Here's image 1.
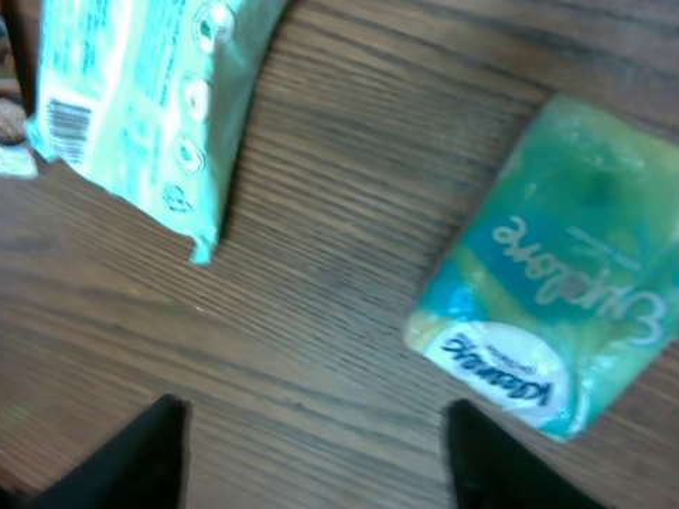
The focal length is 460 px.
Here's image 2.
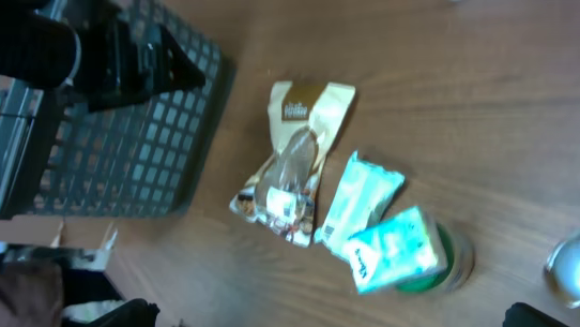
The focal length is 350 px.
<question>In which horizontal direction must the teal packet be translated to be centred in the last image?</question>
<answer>left</answer>
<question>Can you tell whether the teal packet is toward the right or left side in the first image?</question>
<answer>right</answer>
